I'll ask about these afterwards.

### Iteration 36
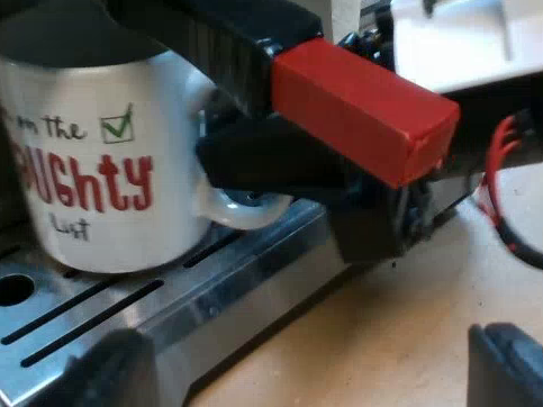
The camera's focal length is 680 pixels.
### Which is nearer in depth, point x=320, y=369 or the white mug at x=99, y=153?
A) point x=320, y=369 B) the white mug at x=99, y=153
B

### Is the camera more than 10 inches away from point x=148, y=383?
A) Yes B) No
B

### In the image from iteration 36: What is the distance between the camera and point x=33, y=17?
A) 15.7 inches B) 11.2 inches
B

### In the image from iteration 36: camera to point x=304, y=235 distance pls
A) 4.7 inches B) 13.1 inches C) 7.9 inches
B


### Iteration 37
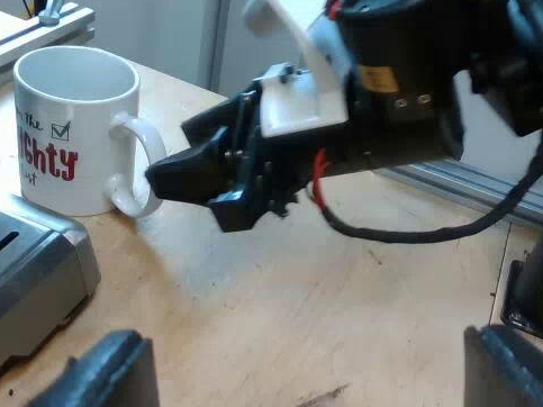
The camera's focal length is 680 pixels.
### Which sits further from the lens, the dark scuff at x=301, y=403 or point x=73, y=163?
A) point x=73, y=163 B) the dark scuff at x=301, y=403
A

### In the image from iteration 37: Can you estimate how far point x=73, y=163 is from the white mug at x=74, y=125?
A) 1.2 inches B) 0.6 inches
A


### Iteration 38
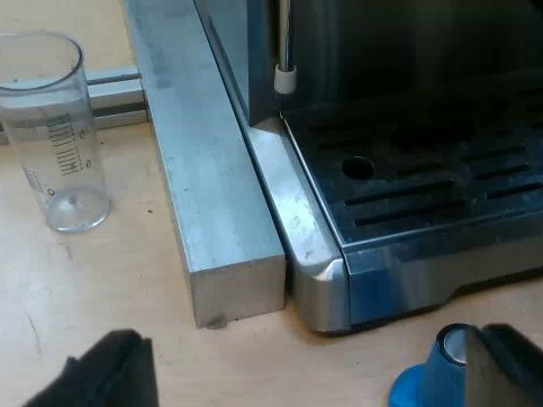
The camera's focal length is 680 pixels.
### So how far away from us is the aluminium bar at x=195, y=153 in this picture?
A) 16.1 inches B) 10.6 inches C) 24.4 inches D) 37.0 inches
A

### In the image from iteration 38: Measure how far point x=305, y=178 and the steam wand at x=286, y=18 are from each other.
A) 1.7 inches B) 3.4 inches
B

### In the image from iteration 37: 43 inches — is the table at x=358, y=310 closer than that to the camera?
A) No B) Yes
B

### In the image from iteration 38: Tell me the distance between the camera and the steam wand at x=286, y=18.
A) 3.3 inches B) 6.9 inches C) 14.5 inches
C

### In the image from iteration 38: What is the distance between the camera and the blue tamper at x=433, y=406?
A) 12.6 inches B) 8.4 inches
A

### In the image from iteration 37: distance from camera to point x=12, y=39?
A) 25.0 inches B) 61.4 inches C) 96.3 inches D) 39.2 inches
A

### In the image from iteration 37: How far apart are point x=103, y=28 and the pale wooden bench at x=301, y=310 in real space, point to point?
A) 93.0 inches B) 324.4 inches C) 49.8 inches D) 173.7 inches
C

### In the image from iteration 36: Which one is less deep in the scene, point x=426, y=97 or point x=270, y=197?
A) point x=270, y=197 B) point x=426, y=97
B

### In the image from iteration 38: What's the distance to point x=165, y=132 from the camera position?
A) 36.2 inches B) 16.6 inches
B

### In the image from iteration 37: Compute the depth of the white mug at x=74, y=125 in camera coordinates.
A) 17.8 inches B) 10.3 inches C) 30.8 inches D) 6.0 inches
A

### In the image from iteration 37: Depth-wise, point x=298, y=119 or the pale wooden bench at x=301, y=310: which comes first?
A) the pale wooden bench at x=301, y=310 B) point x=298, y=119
B

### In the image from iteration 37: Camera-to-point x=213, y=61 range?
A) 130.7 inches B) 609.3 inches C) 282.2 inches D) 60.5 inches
D

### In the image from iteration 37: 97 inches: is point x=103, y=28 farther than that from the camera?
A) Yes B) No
B

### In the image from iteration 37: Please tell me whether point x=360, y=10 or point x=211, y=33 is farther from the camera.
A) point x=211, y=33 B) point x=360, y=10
A

